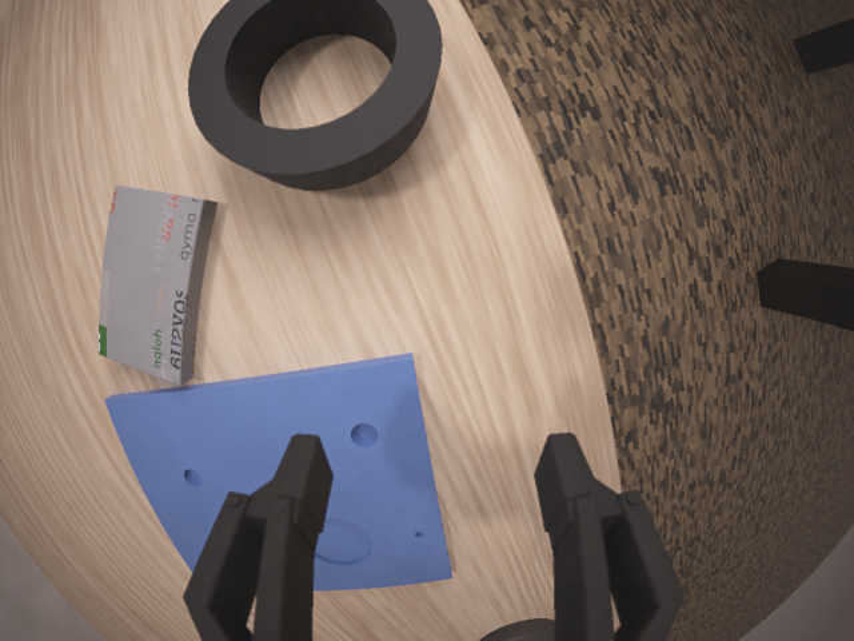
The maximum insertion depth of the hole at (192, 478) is 0.2 in.
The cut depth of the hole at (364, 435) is 0.3 in.
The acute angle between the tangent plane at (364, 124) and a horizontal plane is 0°.
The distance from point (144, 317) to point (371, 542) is 7.8 in.
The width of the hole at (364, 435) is 0.6 in.
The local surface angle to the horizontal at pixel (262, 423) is 0°.
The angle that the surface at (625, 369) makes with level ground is 0°.
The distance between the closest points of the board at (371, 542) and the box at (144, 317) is 0.2 in.
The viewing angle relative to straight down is 12°.
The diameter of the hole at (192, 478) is 0.6 in.
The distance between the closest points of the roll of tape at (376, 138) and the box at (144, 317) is 1.1 in.
